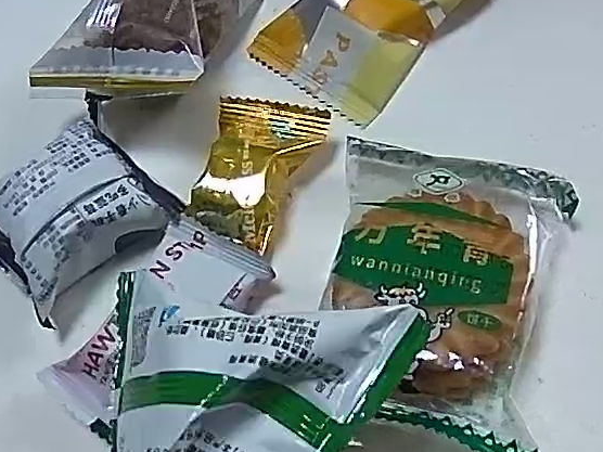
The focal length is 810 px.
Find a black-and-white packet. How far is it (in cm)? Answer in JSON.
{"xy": [68, 219], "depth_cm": 22.4}
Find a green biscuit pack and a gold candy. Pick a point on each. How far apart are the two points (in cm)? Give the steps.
Green biscuit pack: at (448, 273), depth ≈ 18.9 cm
Gold candy: at (255, 170), depth ≈ 22.6 cm
Difference across the image ≈ 5.3 cm
Depth difference = 22.6 − 18.9 = 3.7 cm
Distance = √(difference across the image² + depth difference²) = √(5.3² + 3.7²) = 6.5 cm
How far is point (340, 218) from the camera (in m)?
0.230
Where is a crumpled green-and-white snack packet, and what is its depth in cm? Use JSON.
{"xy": [253, 403], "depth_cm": 13.7}
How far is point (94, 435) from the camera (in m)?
0.220
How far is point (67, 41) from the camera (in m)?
0.244
